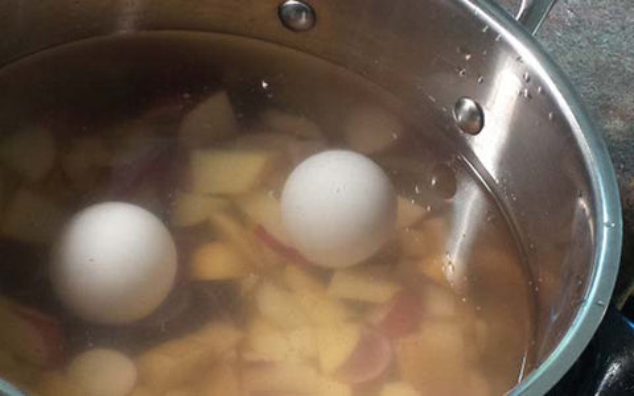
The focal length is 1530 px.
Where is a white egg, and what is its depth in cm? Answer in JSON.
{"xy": [114, 263], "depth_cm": 50.5}
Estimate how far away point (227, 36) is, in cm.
59.0
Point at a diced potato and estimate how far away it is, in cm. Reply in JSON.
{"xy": [229, 170], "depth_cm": 56.5}
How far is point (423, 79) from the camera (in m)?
0.569
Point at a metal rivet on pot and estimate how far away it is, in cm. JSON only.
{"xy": [469, 115], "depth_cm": 56.5}
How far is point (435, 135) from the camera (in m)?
0.578
